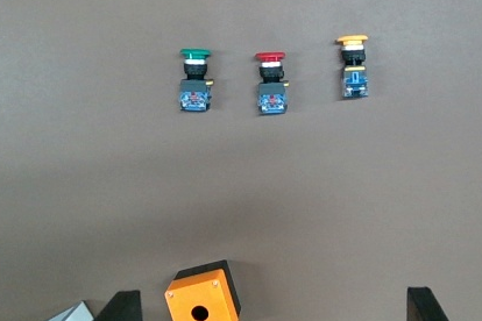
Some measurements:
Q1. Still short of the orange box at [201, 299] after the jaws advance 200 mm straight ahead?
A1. Yes.

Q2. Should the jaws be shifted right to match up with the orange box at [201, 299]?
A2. No.

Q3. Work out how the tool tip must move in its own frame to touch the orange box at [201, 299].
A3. Left: 113 mm, down: 193 mm and forward: 378 mm.

